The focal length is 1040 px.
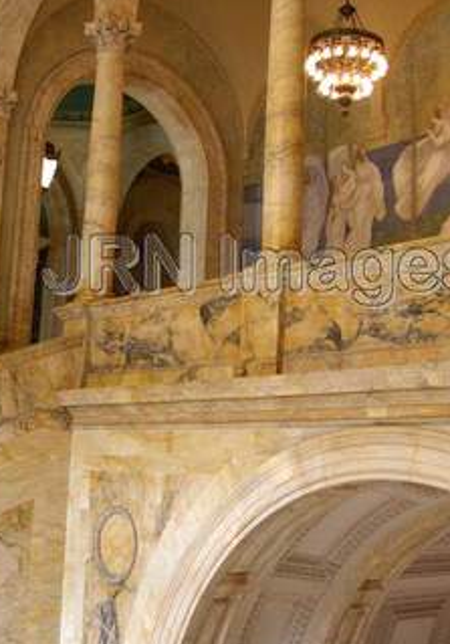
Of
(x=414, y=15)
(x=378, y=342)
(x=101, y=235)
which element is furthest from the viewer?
(x=414, y=15)

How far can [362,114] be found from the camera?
13.0m

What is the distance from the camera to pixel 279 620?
8470 millimetres

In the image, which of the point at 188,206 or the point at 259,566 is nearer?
the point at 259,566

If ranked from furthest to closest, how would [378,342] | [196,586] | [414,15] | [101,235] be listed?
1. [414,15]
2. [101,235]
3. [196,586]
4. [378,342]

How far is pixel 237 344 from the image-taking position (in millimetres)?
7538

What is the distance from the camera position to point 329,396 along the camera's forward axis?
21.2 ft

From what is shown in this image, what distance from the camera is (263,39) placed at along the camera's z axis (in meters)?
14.1

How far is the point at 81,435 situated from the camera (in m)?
8.99

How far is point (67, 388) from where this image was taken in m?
9.15

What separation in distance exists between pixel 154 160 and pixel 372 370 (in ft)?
47.9

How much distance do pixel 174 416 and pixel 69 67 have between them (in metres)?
7.03

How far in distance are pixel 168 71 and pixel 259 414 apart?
8155 millimetres

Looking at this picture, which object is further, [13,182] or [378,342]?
[13,182]

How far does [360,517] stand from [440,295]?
2330mm

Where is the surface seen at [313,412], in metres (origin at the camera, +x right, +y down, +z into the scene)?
(0.56, 0.57, 6.65)

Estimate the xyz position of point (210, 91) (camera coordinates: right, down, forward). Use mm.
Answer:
(-199, -3233, 14549)

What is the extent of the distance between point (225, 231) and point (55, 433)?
5974 mm

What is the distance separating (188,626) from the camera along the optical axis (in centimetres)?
772

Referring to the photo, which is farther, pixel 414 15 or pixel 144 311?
pixel 414 15

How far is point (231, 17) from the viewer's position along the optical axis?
46.3 ft

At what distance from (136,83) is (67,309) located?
5.40 meters

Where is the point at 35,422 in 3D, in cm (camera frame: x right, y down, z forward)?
(-159, 84, 892)
